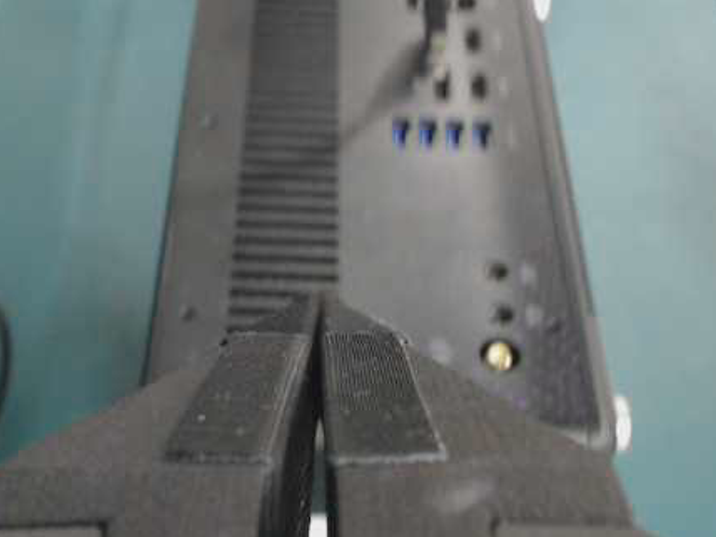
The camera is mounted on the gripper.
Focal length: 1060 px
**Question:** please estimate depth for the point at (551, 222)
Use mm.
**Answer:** 314 mm

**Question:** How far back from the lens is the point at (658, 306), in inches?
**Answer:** 22.1 in

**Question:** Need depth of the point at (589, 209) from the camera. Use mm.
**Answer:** 607 mm

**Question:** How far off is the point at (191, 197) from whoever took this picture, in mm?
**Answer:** 309 mm

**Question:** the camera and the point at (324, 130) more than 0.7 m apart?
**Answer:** no

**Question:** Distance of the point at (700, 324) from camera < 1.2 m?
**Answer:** yes

